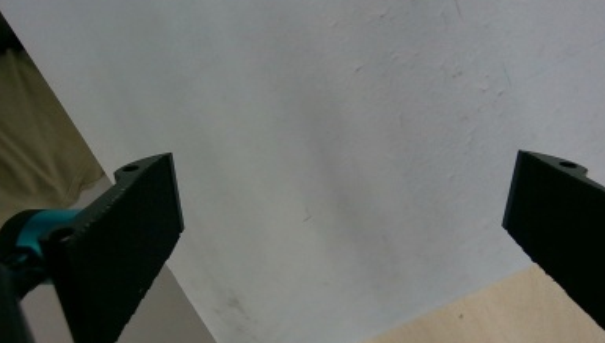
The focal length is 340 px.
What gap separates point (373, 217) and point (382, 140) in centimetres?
5.1

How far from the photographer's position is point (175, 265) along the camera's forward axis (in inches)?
9.13

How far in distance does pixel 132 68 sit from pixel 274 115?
0.089 m

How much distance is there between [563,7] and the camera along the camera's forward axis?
7.81 inches

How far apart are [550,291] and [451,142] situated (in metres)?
0.140

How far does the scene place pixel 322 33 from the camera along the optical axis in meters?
0.201

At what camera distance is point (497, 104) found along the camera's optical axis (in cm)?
21.1

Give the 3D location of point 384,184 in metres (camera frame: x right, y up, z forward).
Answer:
(0.053, -0.009, 0.222)

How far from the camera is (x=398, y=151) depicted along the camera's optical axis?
21.7 cm

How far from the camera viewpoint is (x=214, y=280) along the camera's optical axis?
23.5cm

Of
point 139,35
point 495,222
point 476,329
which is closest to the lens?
point 139,35

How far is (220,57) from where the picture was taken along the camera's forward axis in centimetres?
20.3

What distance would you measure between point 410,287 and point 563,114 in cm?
15.0

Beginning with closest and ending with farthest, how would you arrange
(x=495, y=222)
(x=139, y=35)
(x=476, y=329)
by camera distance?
(x=139, y=35)
(x=495, y=222)
(x=476, y=329)

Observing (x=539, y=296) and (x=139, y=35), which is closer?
(x=139, y=35)

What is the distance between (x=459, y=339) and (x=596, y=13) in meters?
0.235

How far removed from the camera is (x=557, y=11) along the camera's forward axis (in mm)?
199

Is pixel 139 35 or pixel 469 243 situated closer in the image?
pixel 139 35

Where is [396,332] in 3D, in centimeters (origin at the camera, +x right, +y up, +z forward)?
(6.9, -11.7, 24.9)

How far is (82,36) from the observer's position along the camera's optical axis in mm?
199

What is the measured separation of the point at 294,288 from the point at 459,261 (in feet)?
0.378

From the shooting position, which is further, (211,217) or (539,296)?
(539,296)

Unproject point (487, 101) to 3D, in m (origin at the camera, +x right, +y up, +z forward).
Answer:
(0.116, 0.044, 0.211)
